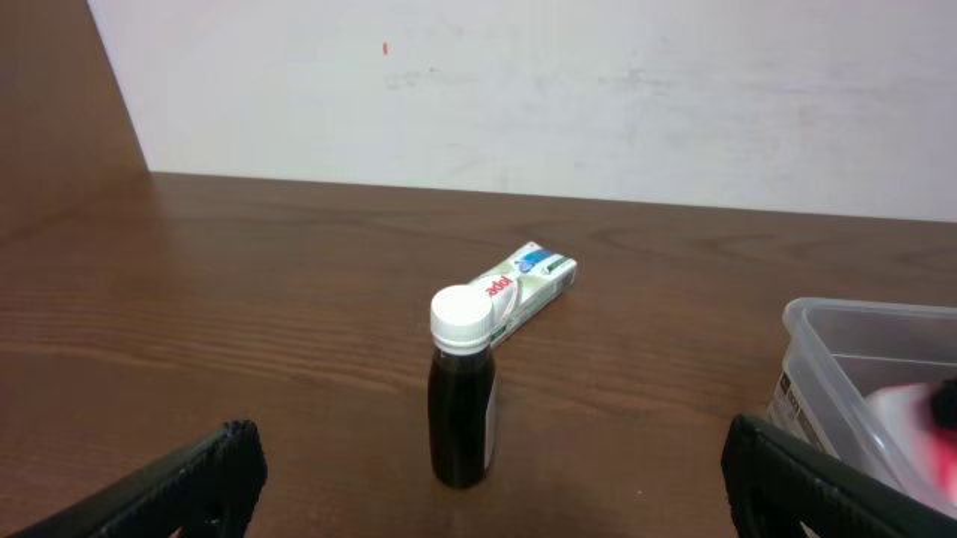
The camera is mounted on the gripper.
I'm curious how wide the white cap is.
About 2.9 cm
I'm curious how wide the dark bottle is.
About 3.4 cm
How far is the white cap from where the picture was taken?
About 22.7 cm
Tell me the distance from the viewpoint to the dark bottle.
About 23.4 cm
